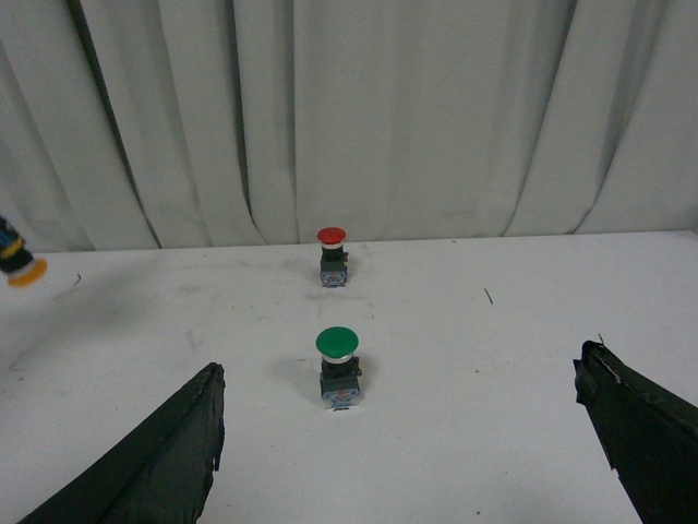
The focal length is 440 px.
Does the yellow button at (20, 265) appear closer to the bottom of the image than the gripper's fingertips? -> no
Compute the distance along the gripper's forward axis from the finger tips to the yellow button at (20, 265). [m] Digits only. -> 0.263
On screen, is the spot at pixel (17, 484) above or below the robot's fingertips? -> below
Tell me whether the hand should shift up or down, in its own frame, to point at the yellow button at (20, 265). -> down
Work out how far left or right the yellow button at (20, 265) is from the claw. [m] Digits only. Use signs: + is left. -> 0.309
